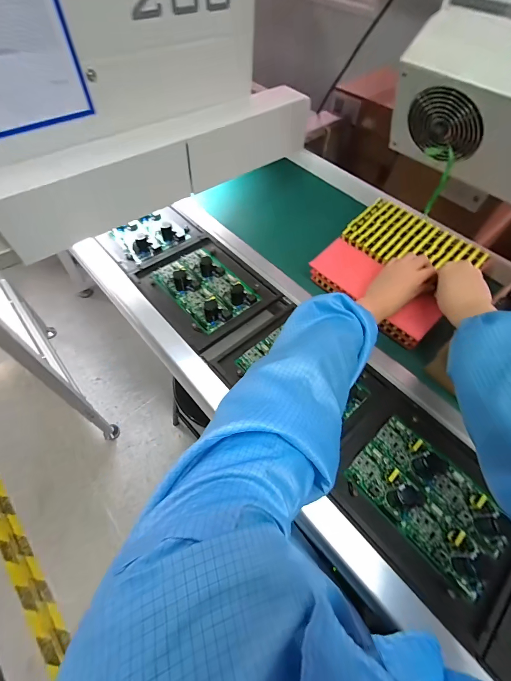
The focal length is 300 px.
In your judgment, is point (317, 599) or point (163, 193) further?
point (163, 193)

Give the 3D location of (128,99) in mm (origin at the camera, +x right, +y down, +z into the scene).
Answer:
(-244, -466, 586)

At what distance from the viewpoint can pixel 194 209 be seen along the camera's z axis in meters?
0.849

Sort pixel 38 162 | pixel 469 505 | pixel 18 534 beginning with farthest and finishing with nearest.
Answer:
pixel 18 534, pixel 38 162, pixel 469 505

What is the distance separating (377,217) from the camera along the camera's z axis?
65.7cm

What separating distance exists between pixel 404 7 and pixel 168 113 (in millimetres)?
566

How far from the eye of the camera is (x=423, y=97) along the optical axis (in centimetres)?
44.1

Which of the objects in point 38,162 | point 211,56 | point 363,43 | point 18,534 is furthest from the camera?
point 18,534

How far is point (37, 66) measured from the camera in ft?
1.456

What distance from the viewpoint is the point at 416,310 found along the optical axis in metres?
0.575

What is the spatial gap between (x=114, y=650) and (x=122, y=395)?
129.0cm

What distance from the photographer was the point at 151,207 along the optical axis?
661 mm

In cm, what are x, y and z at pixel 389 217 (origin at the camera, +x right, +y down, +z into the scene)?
(28.9, -26.5, 65.2)

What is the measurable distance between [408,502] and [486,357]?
23.3 centimetres

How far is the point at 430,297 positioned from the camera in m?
0.559

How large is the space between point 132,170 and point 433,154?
537mm

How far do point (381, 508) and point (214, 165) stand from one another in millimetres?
743

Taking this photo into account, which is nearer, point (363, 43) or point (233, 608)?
point (233, 608)

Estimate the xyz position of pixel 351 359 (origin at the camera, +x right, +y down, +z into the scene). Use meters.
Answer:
(0.126, 0.025, 0.399)

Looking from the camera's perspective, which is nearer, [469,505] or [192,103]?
[469,505]

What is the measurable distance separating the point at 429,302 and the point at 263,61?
1779 mm

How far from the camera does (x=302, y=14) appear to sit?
1.469 meters

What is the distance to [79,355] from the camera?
137.9 cm
